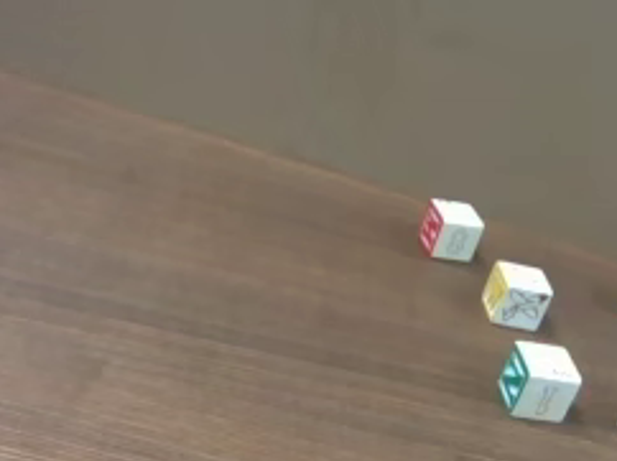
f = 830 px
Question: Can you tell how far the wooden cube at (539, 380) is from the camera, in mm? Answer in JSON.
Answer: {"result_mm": 420}

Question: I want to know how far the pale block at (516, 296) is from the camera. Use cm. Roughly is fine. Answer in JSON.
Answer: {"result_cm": 50}

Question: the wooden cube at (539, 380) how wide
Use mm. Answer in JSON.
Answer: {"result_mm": 39}

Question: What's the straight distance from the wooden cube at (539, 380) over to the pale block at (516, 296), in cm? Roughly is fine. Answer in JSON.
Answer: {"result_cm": 9}

